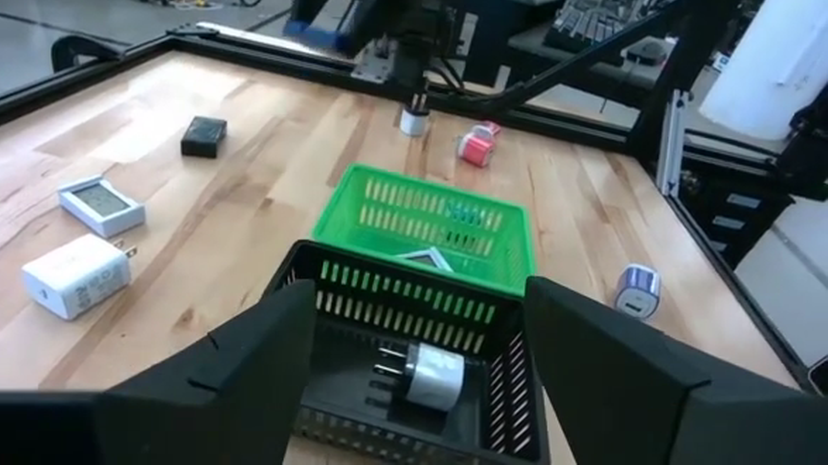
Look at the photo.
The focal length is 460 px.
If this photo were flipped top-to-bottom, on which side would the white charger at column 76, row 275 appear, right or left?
left
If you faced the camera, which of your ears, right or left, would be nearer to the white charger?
right
